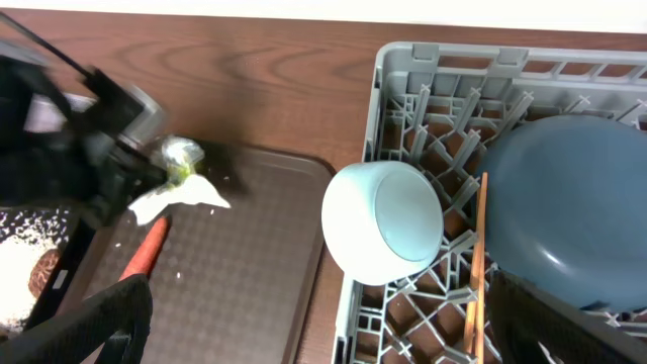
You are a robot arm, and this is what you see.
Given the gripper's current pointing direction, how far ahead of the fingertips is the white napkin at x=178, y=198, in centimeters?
31.2 centimeters
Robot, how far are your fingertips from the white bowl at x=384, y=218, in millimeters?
179 millimeters
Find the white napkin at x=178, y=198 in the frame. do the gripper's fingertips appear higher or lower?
Lower
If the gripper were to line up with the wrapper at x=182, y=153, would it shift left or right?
Left
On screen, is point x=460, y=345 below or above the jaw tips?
Below
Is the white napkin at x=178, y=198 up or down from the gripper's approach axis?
Down
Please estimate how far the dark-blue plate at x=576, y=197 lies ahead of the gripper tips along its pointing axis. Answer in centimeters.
19.0 centimeters
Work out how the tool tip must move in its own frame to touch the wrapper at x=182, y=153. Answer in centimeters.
18.4 centimeters to the left; 7.6 centimeters down; 33.4 centimeters forward
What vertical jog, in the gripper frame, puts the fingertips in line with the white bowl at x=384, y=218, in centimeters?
6.8 centimeters down
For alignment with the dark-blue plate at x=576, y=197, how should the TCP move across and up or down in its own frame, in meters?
0.230 meters to the right; 0.065 meters down
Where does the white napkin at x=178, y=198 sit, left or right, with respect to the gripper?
Left
